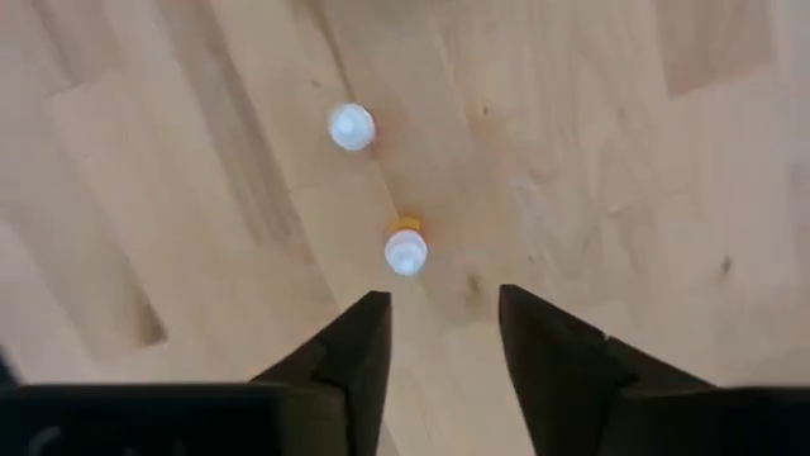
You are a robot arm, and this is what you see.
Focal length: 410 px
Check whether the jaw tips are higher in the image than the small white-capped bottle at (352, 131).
no
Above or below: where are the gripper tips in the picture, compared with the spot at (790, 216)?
below
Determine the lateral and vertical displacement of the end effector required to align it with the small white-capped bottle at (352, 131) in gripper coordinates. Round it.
3cm to the left, 4cm up
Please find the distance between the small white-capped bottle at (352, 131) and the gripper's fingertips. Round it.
8cm
